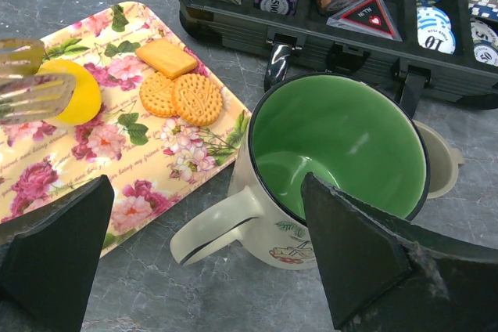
### To get to the yellow biscuit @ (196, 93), must the green-lined mug move right or left in the picture?
Left.

### Is the yellow biscuit narrow enough relative to a 8 cm gripper opening?
Yes.

